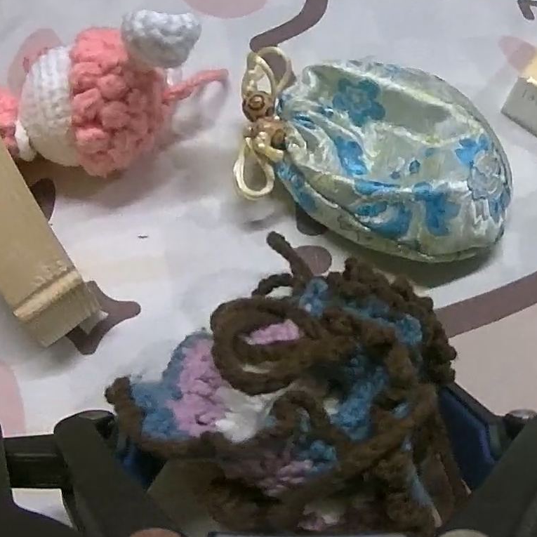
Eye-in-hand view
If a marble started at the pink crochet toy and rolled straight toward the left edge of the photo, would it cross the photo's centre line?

no

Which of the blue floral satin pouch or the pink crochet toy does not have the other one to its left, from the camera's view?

the pink crochet toy

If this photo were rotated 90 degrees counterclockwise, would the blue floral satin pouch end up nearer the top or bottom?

top

